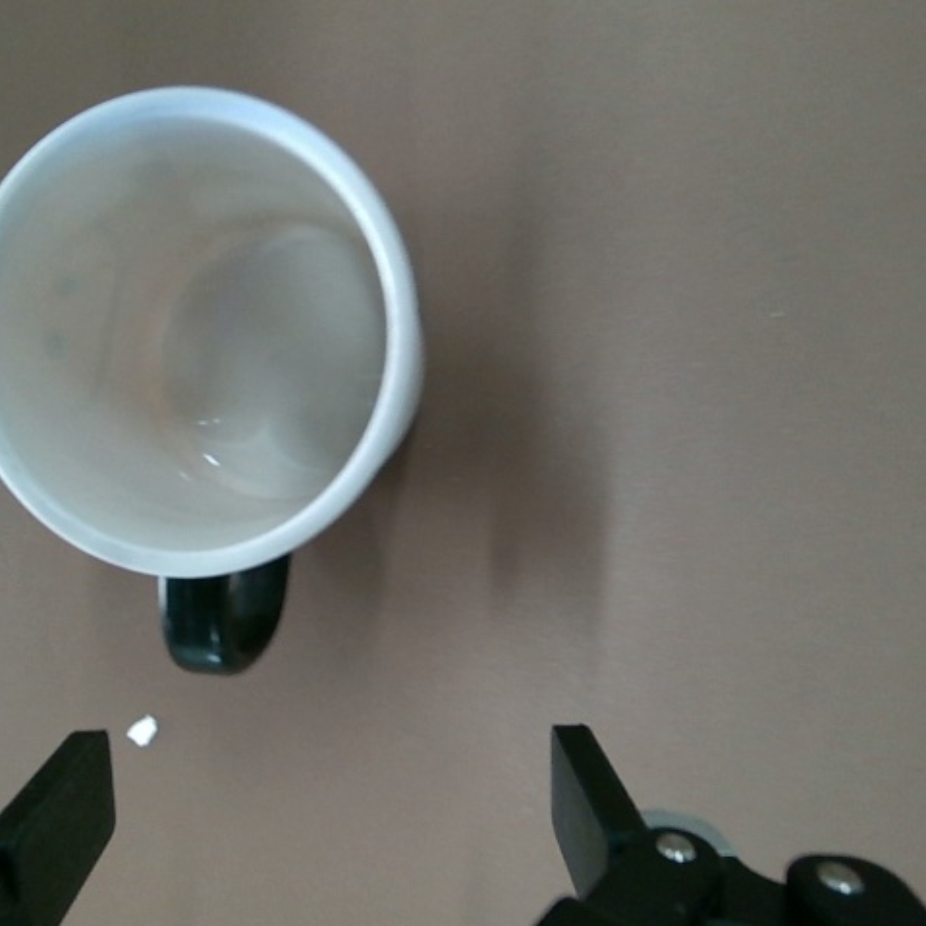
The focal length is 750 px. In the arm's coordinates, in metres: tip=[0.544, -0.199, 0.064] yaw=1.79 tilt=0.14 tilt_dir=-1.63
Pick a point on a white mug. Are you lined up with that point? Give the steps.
White mug: pixel (188, 326)
Spot straight below the gripper: (375, 641)
Offset right in the picture ≈ -0.059 m
Offset up in the picture ≈ 0.099 m
Picture right, in the arm's axes = (cos(yaw), sin(yaw)) = (cos(1.79), sin(1.79)) = (-0.217, 0.976)
Picture up, in the arm's axes = (-sin(yaw), cos(yaw)) = (-0.976, -0.217)
Move = offset right × picture right + offset up × picture up = -0.059 × (-0.217, 0.976) + 0.099 × (-0.976, -0.217) = (-0.084, -0.079) m
Target = tip + move = (0.544, -0.199) + (-0.084, -0.079) = (0.460, -0.278) m
Length of the move = √((-0.084)² + (-0.079)²) = 0.115 m
Lined up (within 0.02 m)? 0.115 ≥ 0.02, so no
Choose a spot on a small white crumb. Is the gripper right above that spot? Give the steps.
Small white crumb: pixel (143, 732)
Spot straight below the gripper: (375, 641)
Offset right in the picture ≈ -0.078 m
Offset up in the picture ≈ -0.032 m
Picture right, in the arm's axes = (cos(yaw), sin(yaw)) = (cos(1.79), sin(1.79)) = (-0.217, 0.976)
Picture up, in the arm's axes = (-sin(yaw), cos(yaw)) = (-0.976, -0.217)
Move = offset right × picture right + offset up × picture up = -0.078 × (-0.217, 0.976) + (-0.032) × (-0.976, -0.217) = (0.048, -0.069) m
Target = tip + move = (0.544, -0.199) + (0.048, -0.069) = (0.592, -0.268) m
Length of the move = √(0.048² + (-0.069)²) = 0.084 m
Lined up (within 0.02 m)? 0.084 ≥ 0.02, so no
